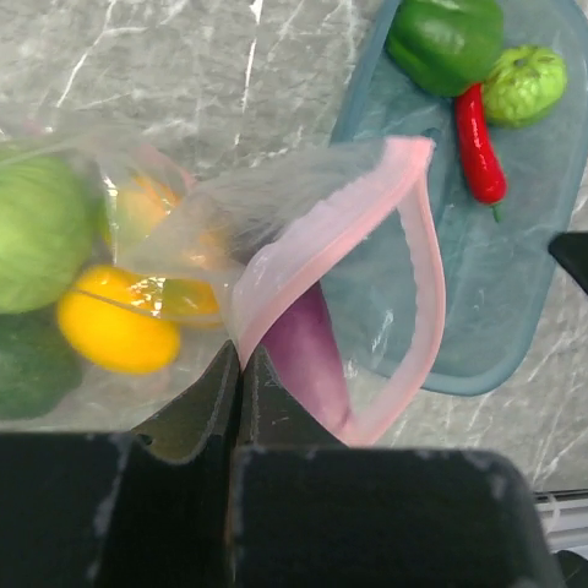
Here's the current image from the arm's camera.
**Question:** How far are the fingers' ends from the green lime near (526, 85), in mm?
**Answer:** 420

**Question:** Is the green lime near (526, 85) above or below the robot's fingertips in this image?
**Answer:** above

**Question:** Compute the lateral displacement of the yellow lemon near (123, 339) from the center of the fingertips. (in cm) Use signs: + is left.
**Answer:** 8.4

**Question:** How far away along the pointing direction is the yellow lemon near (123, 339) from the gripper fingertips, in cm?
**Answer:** 8.6

